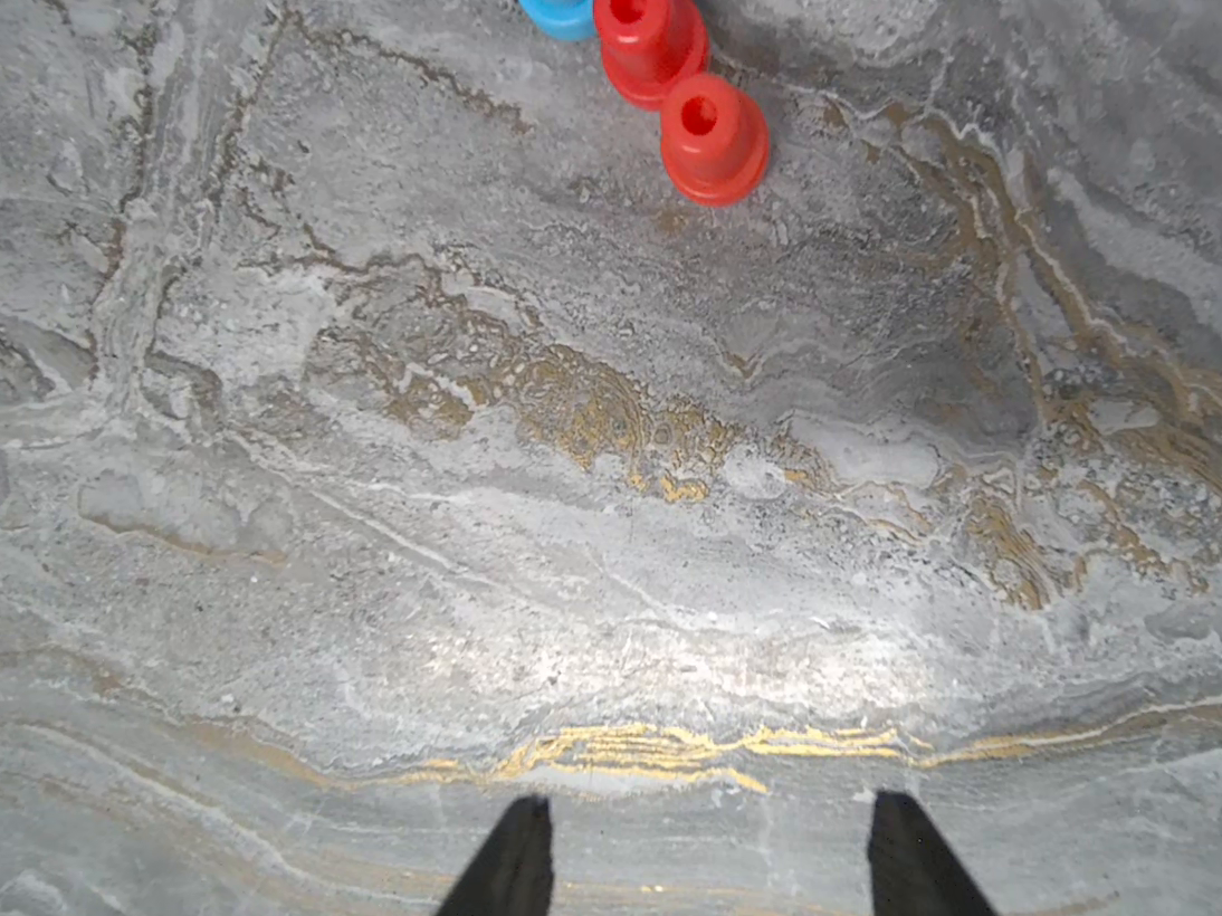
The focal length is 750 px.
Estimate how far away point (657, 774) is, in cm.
21.1
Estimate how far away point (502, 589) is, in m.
0.211
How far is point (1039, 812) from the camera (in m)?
0.198
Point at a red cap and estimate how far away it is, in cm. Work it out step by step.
Pixel: (717, 142)
Opposite edges: (715, 75), (715, 207)
Size in the image = 207 - 75 = 132 px
Physical size ≈ 3.0 cm
Distance from the camera = focal length * physical size / size in the image = 750 * 3.0 / 132 = 17.0 cm
